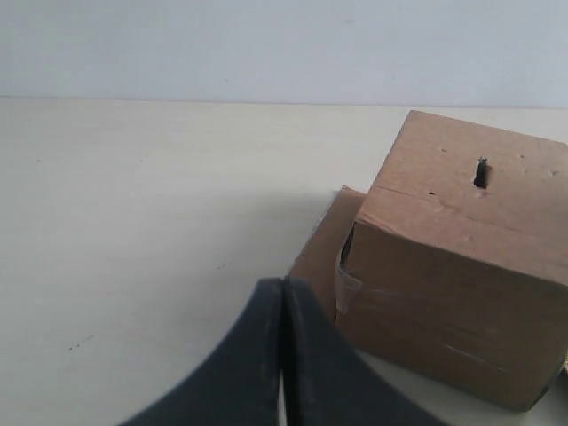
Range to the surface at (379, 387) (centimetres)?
6.9 centimetres
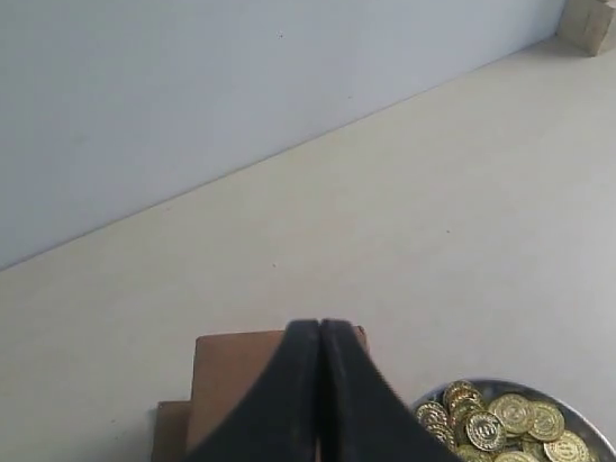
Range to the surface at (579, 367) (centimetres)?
52.4 centimetres
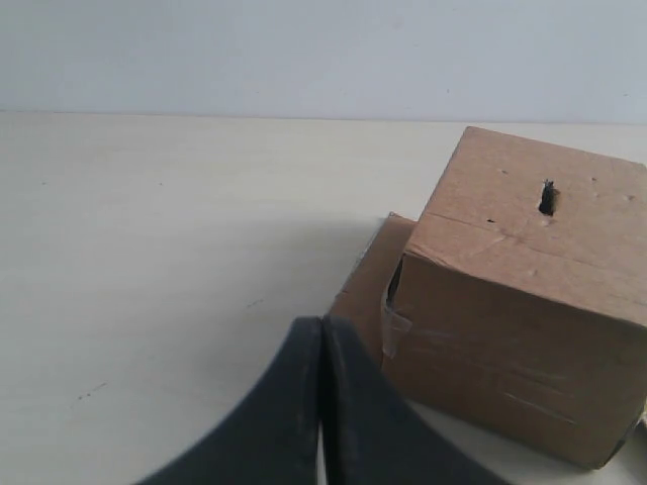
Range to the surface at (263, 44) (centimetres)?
61.7 centimetres
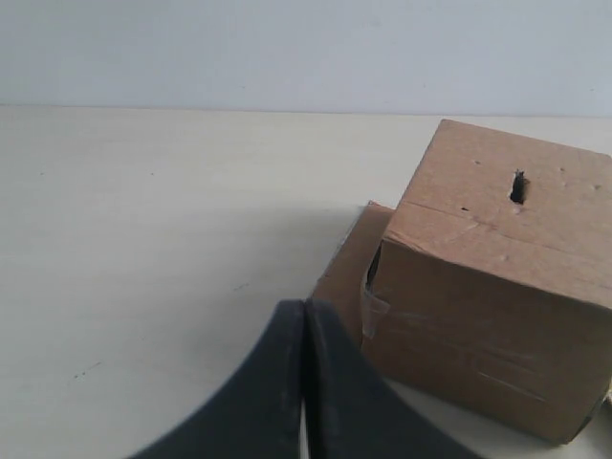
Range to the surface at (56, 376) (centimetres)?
30.7 centimetres
